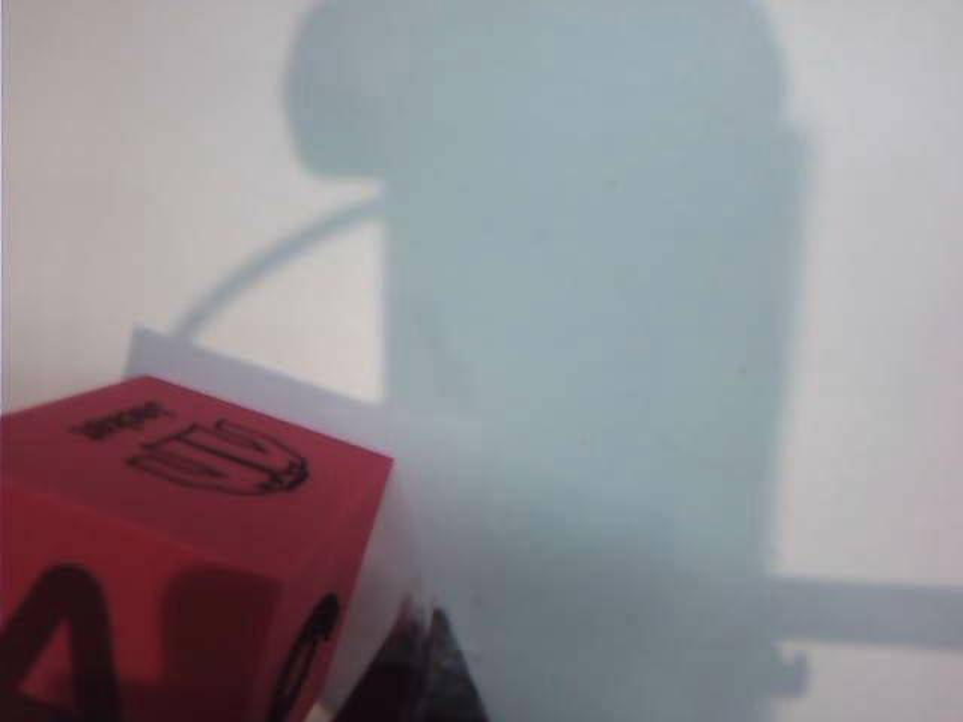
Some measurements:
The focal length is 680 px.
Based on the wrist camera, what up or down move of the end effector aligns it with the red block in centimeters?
1.9 centimeters up
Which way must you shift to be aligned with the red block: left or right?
left
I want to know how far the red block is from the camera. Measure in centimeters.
8.5 centimeters
